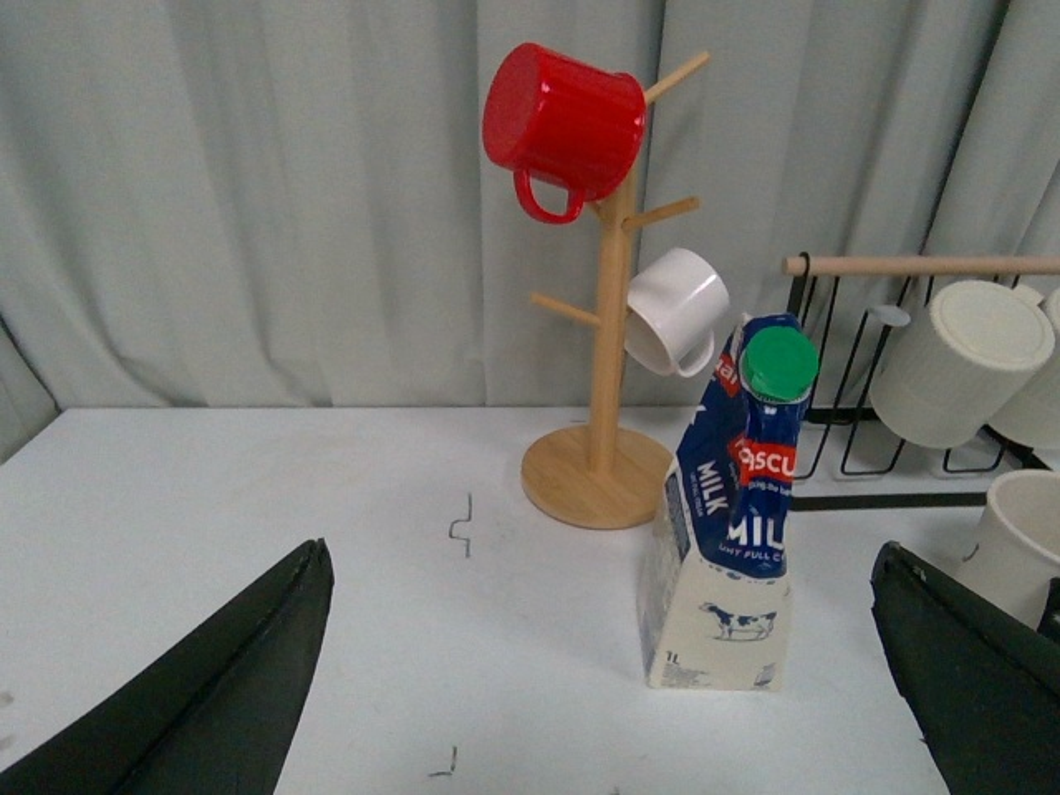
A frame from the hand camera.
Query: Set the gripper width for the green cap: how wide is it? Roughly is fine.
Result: 3 cm
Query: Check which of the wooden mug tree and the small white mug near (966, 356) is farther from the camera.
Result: the wooden mug tree
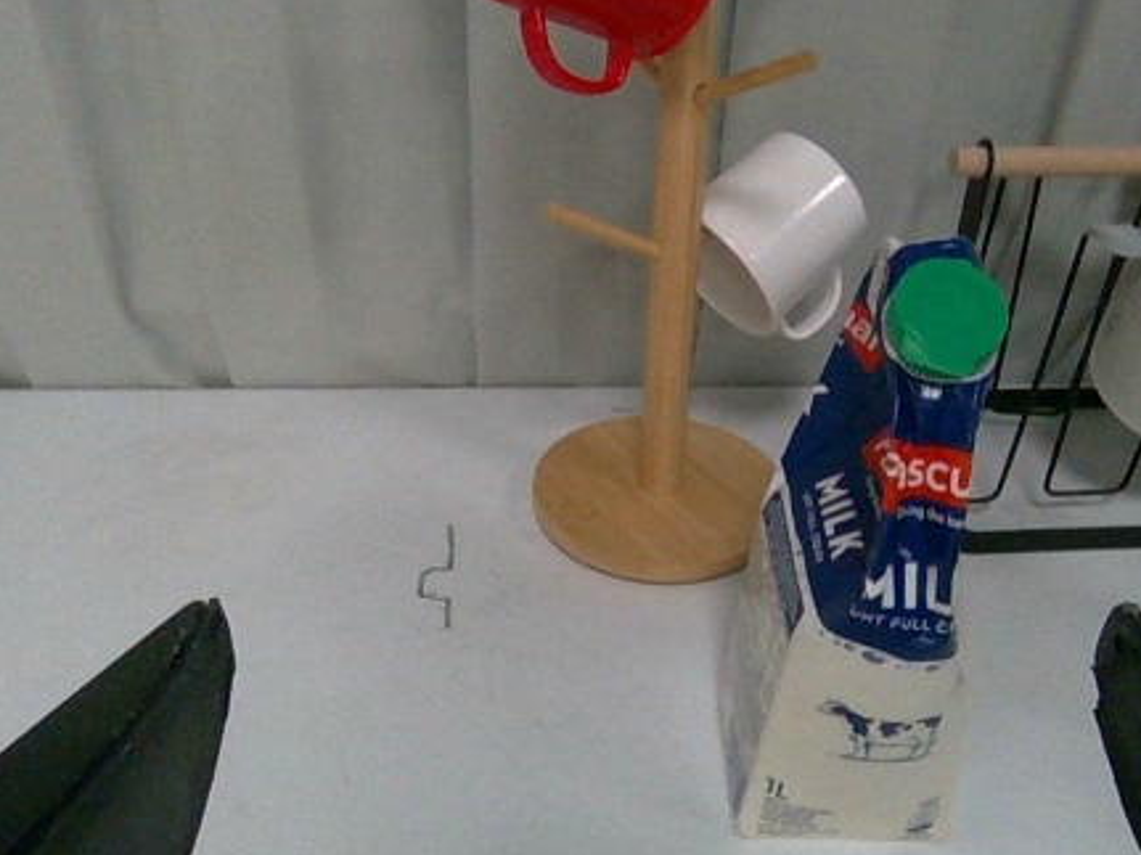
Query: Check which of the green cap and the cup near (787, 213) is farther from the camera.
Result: the cup
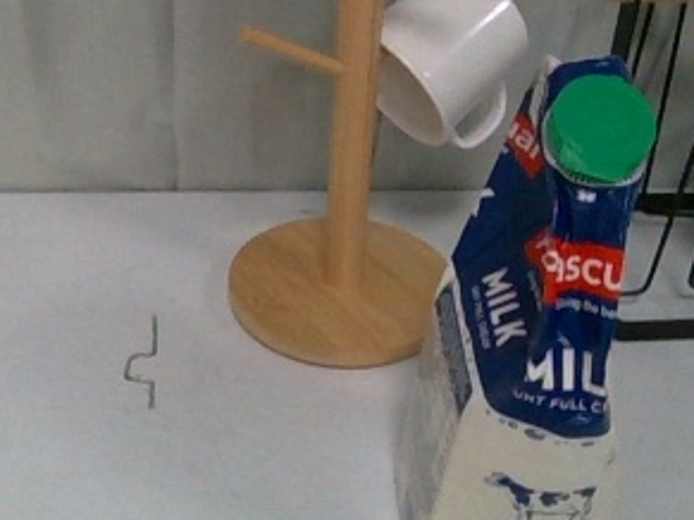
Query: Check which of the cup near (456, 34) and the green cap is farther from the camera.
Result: the cup
